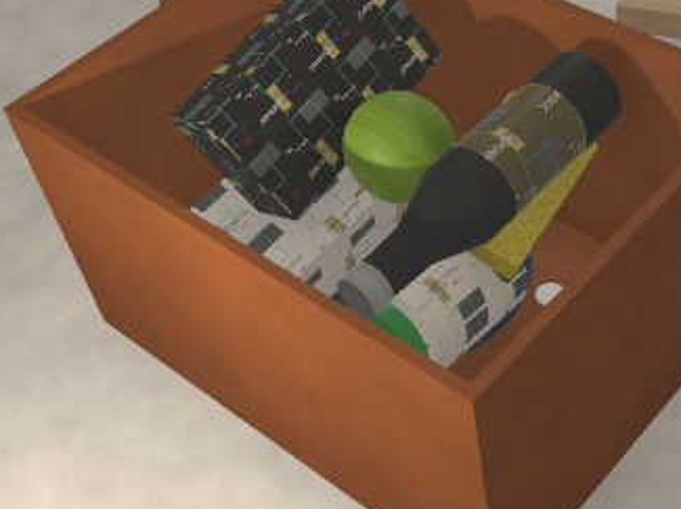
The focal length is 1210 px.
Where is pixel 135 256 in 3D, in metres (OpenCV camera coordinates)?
(-0.135, 0.001, 0.834)

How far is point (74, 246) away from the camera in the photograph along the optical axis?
0.916m

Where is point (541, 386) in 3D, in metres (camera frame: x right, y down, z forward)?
(0.111, 0.073, 0.664)

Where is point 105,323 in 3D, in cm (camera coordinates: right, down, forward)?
(-18.2, 5.4, 98.7)

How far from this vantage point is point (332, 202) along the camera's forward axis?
871 mm

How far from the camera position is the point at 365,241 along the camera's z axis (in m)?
0.896

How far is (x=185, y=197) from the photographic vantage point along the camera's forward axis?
98.0 centimetres

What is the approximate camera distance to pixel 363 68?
833mm

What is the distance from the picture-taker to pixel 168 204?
74.3cm

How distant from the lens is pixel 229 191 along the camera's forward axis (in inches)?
34.83

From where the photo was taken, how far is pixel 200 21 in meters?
0.908

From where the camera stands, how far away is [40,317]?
39.48 inches
